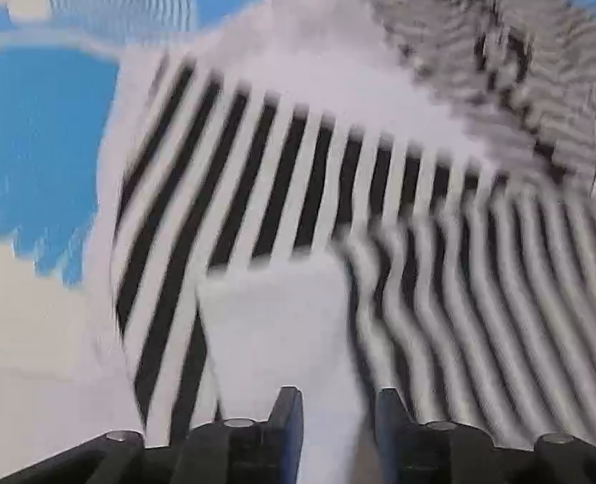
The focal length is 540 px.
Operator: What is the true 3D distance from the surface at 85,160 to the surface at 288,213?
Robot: 0.107 meters.
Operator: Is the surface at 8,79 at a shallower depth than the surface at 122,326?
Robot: No.
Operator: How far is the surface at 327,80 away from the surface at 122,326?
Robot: 0.173 meters.
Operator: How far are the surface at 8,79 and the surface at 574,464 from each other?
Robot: 0.325 meters.
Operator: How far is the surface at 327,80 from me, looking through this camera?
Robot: 0.290 meters.
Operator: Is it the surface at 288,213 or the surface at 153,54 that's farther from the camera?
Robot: The surface at 153,54.
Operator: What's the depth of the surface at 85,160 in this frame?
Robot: 0.250 meters.
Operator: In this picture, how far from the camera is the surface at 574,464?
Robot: 0.077 meters.
